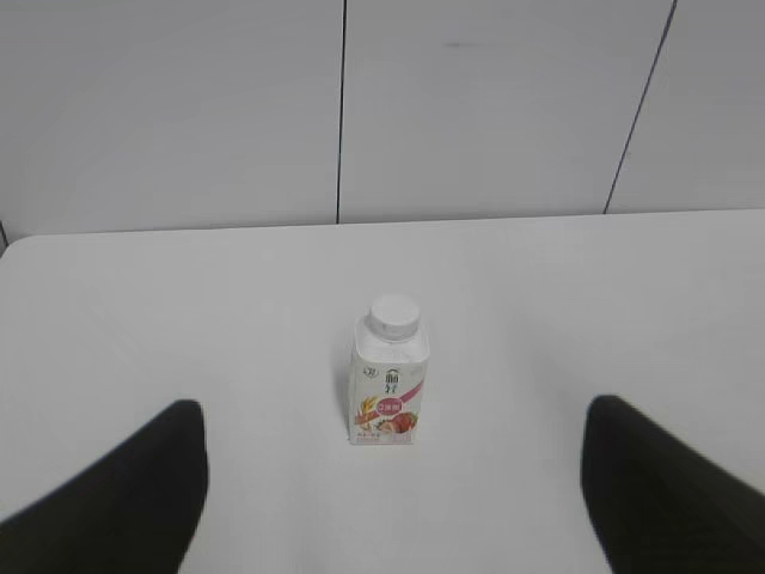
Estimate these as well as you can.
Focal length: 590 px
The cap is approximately 3.8 centimeters in width.
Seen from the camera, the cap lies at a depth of 44.3 centimeters.
